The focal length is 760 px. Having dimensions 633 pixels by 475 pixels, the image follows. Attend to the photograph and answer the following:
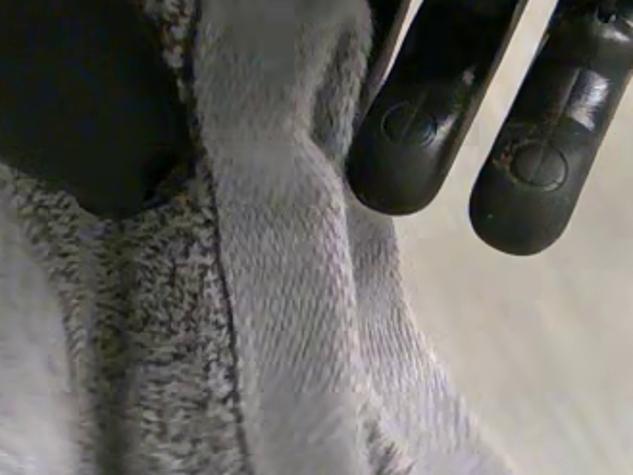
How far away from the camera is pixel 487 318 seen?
23.69 inches

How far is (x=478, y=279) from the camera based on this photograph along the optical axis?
0.614 metres

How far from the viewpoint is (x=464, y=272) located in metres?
0.620

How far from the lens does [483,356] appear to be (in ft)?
1.950

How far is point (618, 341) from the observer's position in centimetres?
56.3

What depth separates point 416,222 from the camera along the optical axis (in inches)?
25.55
